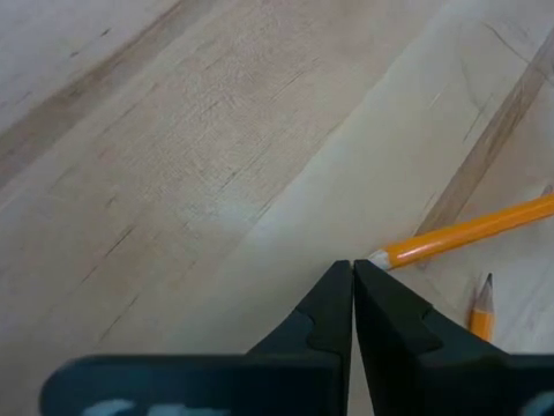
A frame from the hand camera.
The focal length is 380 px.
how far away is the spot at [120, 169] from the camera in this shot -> 8.6 cm.
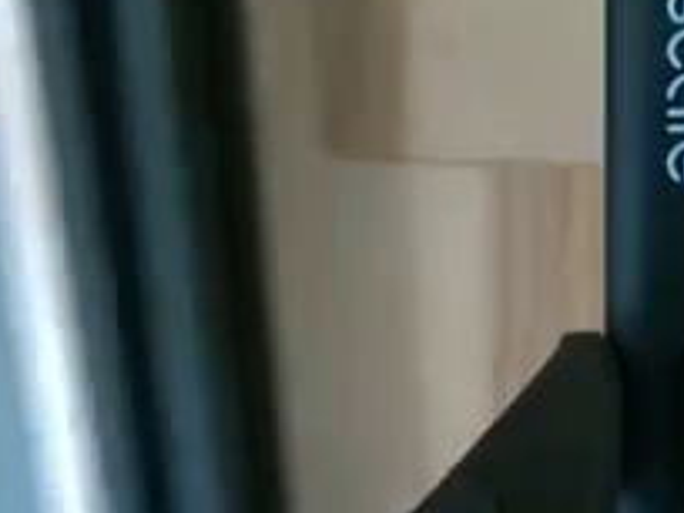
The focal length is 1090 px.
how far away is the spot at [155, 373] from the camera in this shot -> 16.2 cm.
